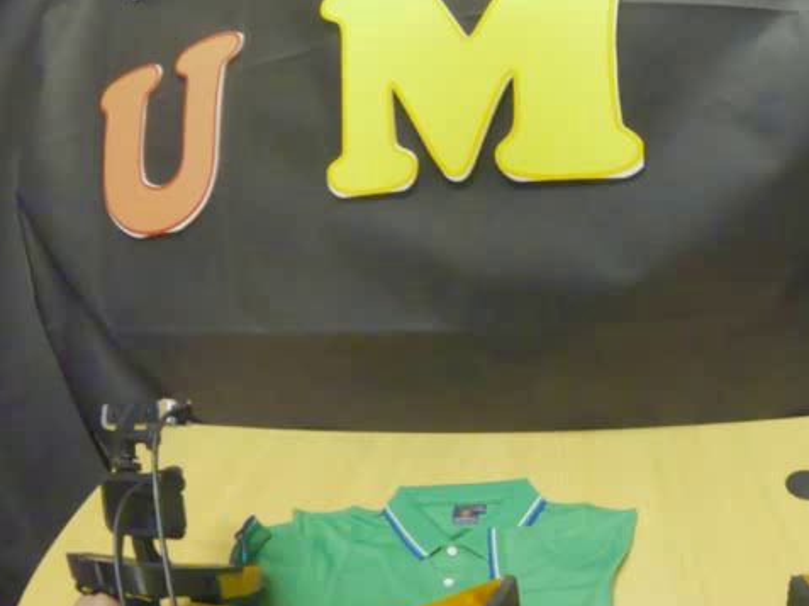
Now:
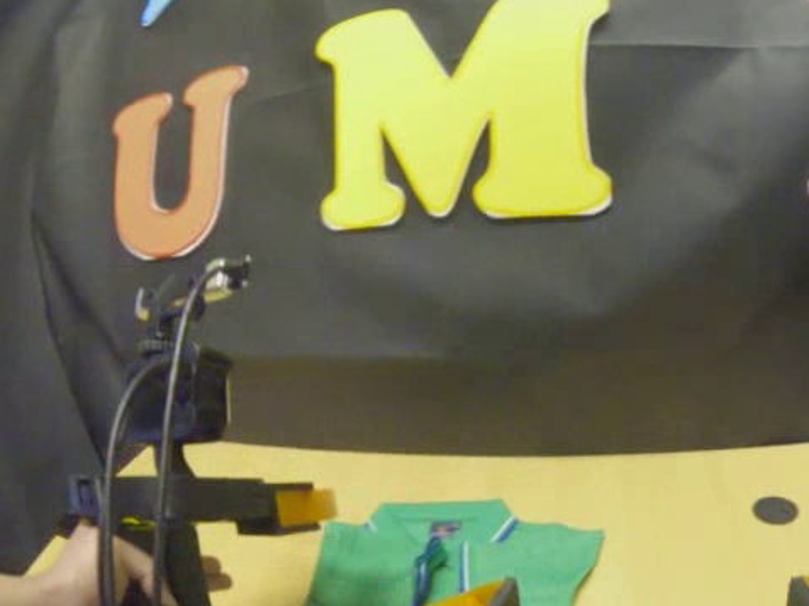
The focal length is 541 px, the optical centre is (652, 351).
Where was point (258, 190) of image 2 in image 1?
[257, 159]
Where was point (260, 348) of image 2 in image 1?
[261, 325]
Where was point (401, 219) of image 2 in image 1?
[414, 184]
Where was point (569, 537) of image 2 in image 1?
[600, 517]
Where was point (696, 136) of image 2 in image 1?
[733, 98]
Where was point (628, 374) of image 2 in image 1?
[657, 345]
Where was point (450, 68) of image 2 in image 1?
[468, 26]
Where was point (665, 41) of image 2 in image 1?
[702, 1]
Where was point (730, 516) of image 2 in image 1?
[763, 492]
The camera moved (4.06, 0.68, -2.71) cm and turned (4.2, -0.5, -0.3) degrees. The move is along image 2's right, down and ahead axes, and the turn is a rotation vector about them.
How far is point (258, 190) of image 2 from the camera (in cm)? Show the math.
In image 1: (257, 159)
Lens distortion: too large to triangulate
Depth ≈ 51.9 cm
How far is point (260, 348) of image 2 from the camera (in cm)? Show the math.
In image 1: (261, 325)
Lens distortion: too large to triangulate
Depth ≈ 58.8 cm
